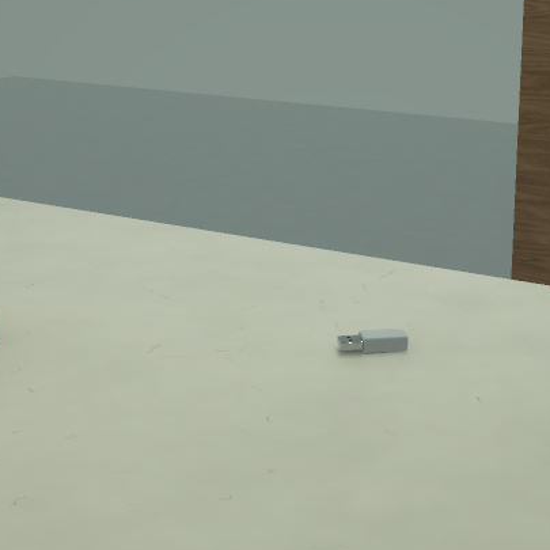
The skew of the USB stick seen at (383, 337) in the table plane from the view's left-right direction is 7°.
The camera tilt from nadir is 74°.
